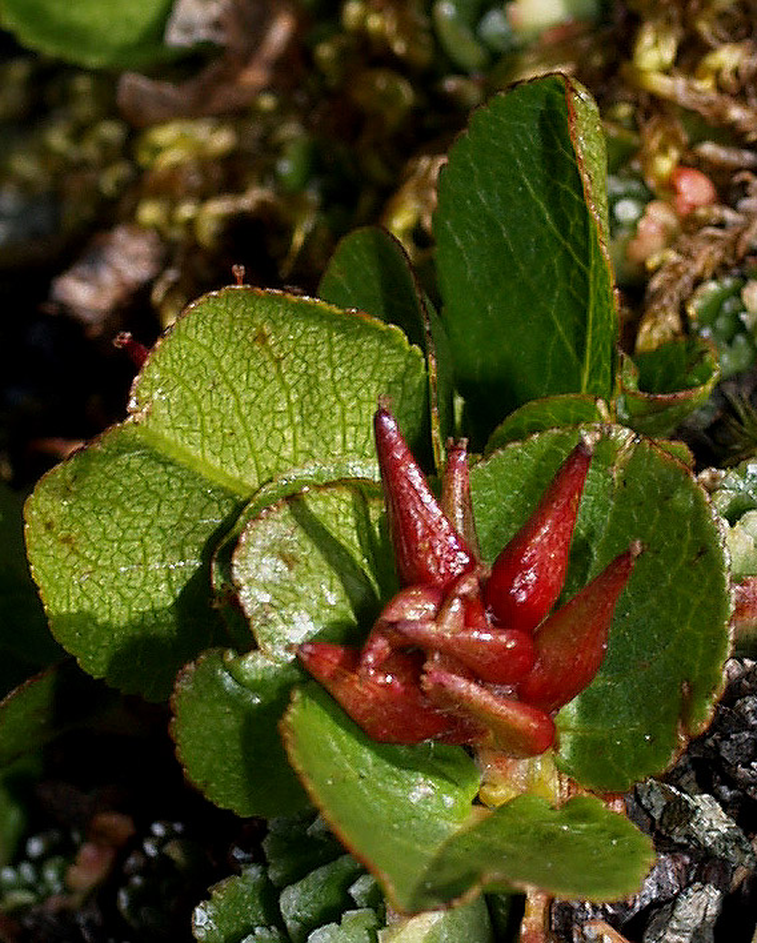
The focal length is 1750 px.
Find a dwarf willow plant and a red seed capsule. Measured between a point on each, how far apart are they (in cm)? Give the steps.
Dwarf willow plant: pixel (315, 542), depth ≈ 6.3 cm
Red seed capsule: pixel (539, 550), depth ≈ 5.9 cm
Gap in the image plane ≈ 0.8 cm
Depth gap = 6.3 − 5.9 = 0.4 cm
Straight-line distance = √(gap in the image plane² + depth gap²) = √(0.8² + 0.4²) = 0.9 cm
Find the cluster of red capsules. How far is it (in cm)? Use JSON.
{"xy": [472, 617], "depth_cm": 5.9}
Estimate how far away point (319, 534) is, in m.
0.063
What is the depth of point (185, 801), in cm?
8.1
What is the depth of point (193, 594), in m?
0.067
